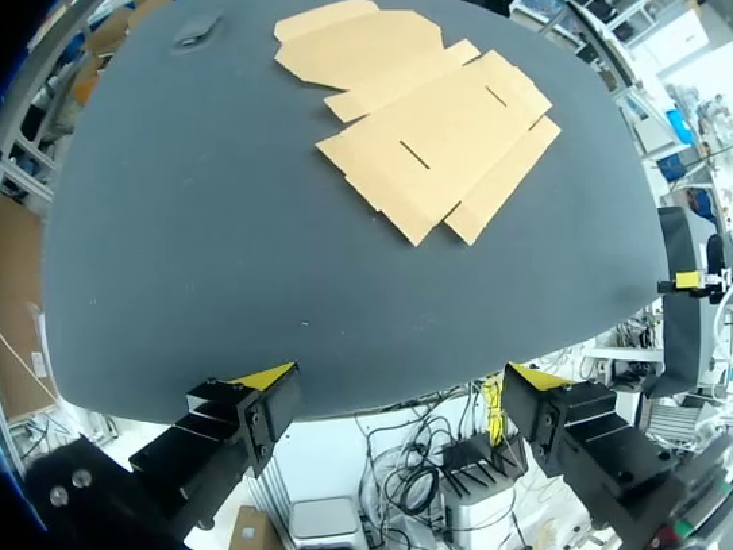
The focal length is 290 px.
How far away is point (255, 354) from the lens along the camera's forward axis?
227 millimetres

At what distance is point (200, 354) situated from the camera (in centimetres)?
21.6

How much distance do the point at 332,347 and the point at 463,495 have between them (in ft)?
3.017

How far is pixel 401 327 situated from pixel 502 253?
0.142m

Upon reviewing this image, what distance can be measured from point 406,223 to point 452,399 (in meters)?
0.878

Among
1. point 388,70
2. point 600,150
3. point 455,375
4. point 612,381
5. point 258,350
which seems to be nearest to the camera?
point 258,350

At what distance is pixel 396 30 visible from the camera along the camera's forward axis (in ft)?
1.024

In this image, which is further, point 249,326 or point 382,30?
point 382,30

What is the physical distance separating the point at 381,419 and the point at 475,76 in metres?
0.959

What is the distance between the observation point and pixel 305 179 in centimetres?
25.7

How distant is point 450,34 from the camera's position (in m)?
0.337

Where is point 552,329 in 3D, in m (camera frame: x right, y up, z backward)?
(0.226, -0.068, -0.290)

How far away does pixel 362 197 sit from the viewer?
0.265 metres

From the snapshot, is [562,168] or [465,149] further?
[562,168]

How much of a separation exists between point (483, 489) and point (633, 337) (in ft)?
4.796

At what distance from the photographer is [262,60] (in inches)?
10.48

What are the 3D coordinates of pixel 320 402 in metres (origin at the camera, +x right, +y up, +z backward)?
(-0.043, -0.111, -0.231)

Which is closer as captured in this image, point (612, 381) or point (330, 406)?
point (330, 406)

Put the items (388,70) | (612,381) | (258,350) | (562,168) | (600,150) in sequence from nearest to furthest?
(258,350)
(388,70)
(562,168)
(600,150)
(612,381)

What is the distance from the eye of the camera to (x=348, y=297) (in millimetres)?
249

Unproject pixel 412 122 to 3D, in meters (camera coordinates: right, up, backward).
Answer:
(0.048, 0.174, -0.288)

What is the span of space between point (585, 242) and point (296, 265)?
38.7cm

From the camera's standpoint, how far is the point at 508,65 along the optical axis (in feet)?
1.076
